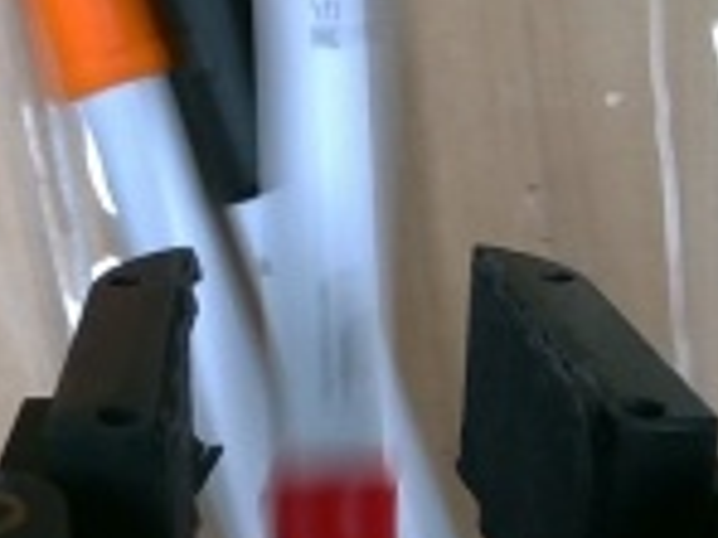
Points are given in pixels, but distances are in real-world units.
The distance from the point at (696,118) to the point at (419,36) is 1.7 in.
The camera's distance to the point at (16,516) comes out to 2.7 in.
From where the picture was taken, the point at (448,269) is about 6.8 in away.
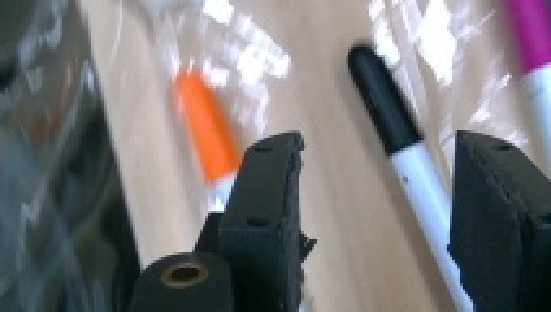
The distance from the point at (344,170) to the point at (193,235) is 2.6 in.
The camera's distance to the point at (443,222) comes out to 8.6 in.
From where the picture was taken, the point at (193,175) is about 9.4 in away.
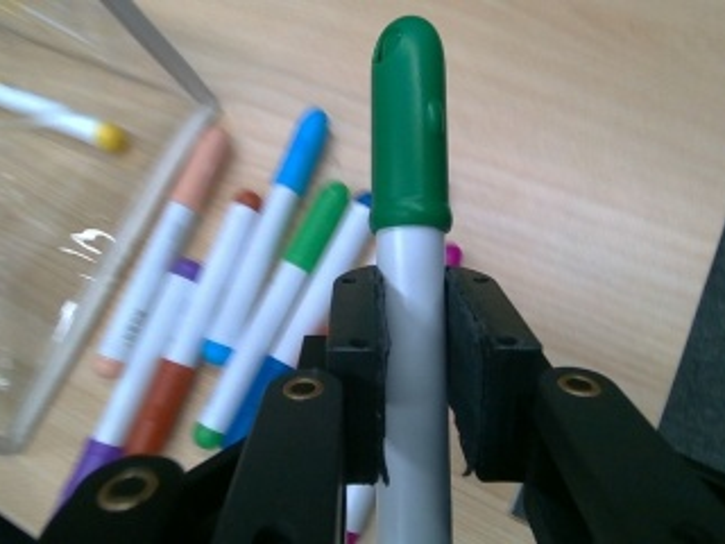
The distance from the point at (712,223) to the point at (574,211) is 2.4 in.
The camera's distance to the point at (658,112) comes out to 9.5 in.
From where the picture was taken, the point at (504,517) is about 7.9 in away.
